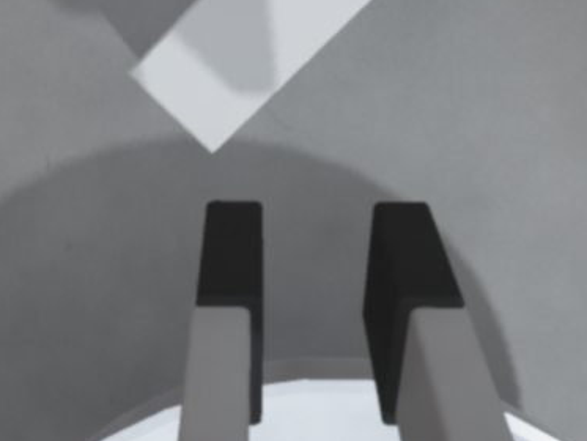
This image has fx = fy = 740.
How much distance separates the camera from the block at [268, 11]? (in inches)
5.9 in.
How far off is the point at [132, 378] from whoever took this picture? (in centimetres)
20.1 cm.
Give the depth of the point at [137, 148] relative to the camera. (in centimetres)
17.7 cm.
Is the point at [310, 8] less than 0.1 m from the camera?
No.
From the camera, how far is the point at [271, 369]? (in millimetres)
156 mm.
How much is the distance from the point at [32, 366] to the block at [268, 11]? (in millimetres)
115 mm.
